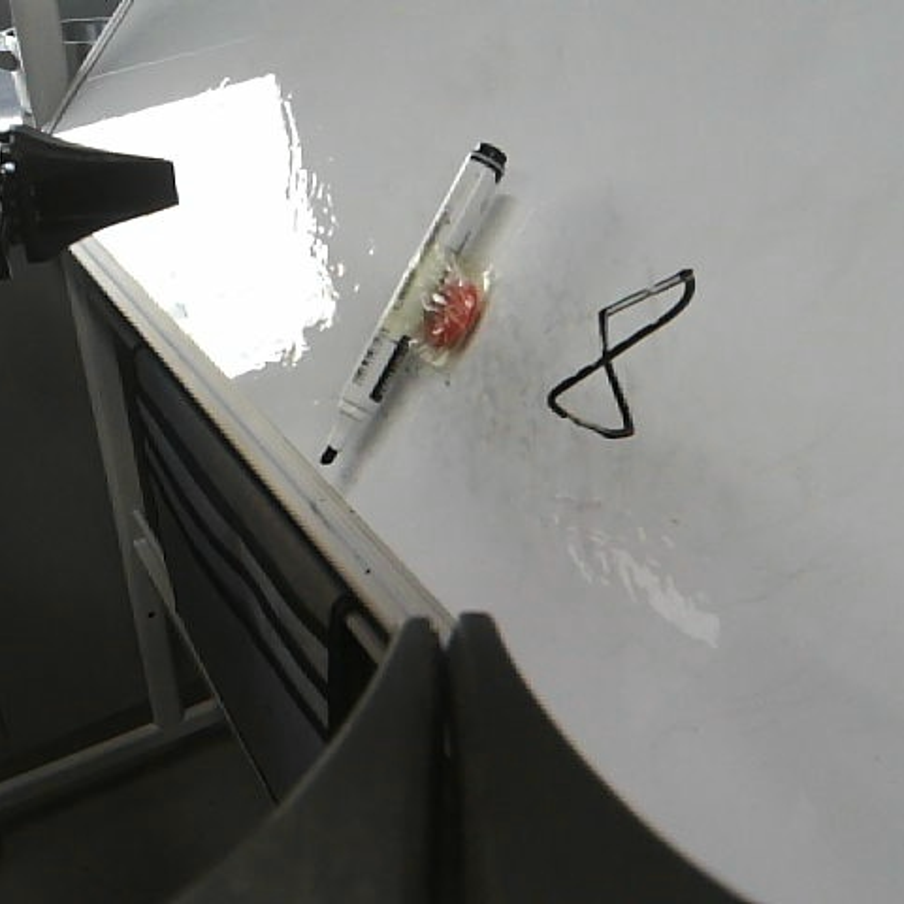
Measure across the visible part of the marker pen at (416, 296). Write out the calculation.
Actual size ≈ 13.8 cm
Endpoints: (326, 465), (496, 148)
Size in pixels = √((496 - 326)² + (465 - 148)²) = 360 px
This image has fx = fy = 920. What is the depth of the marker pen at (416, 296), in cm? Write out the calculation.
Depth = focal length × actual size / size in pixels = 920 × 13.8 / 360 = 35.3 cm
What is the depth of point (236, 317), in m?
0.495
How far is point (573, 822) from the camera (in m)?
0.069
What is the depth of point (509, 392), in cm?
33.3
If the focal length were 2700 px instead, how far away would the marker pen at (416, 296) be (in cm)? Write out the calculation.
Depth = focal length × actual size / size in pixels = 2700 × 13.8 / 360 = 103.5 cm
